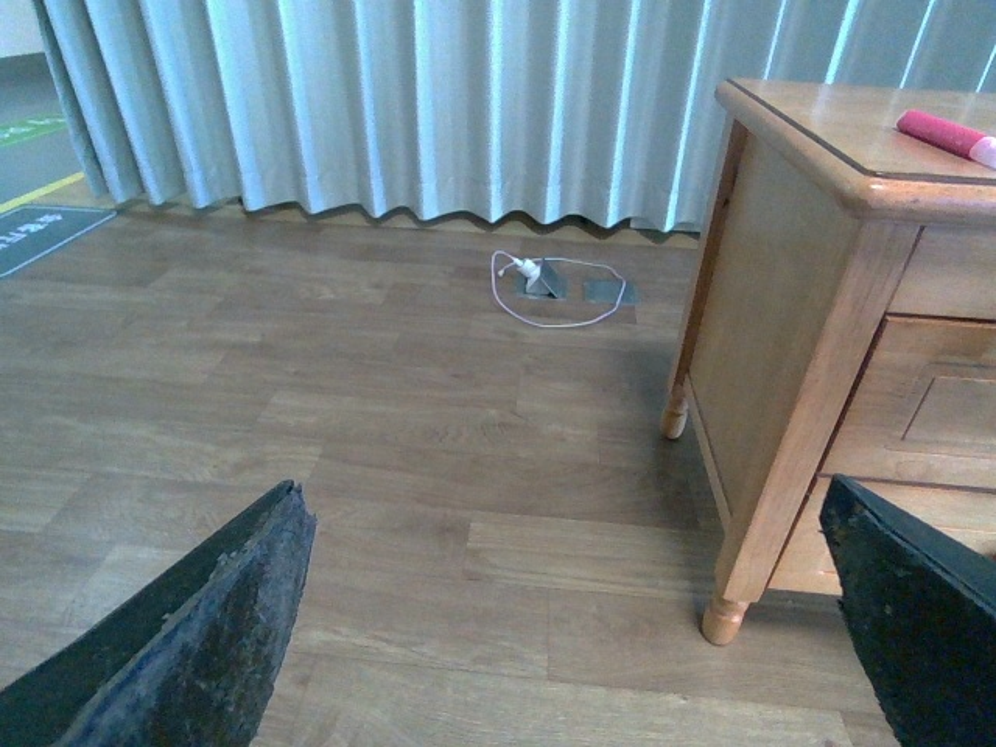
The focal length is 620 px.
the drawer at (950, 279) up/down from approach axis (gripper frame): 3.1 inches down
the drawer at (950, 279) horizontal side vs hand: right
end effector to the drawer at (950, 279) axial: 12.2 inches
